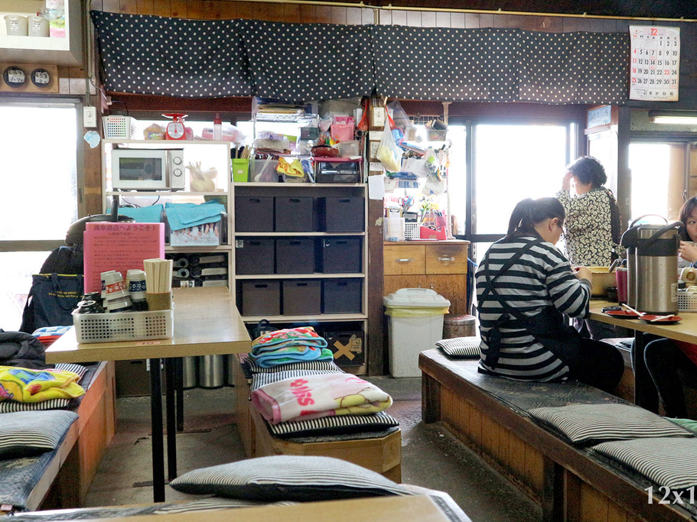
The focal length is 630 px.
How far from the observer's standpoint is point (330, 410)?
2.16 m

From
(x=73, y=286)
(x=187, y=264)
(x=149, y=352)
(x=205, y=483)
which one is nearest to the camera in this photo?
(x=205, y=483)

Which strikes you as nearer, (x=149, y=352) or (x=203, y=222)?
(x=149, y=352)

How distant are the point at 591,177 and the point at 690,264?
1.17 metres

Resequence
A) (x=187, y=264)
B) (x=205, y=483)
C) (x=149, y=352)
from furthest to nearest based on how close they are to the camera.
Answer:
1. (x=187, y=264)
2. (x=149, y=352)
3. (x=205, y=483)

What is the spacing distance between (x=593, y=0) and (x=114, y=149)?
3775 mm

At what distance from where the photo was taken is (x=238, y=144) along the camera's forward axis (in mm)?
4872

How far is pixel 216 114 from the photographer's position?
487 centimetres

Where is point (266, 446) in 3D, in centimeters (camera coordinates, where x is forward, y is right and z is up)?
(226, -29, -67)

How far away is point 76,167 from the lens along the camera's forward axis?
14.9 ft

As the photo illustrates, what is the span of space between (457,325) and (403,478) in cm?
208

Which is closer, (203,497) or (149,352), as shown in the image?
(203,497)

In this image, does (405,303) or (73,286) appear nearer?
(73,286)

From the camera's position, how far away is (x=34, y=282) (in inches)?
150

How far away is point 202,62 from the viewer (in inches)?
177

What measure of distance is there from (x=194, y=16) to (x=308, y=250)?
6.33 feet

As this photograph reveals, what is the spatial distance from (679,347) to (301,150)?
10.2ft

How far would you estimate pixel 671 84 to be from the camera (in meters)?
5.10

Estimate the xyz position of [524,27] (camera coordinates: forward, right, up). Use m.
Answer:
(5.09, 1.43, 1.90)

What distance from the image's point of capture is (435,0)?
482 centimetres

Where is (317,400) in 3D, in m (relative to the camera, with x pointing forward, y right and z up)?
(2.17, -0.11, -0.48)

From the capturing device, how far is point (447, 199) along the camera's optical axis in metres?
5.29

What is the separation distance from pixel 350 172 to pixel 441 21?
1499 mm
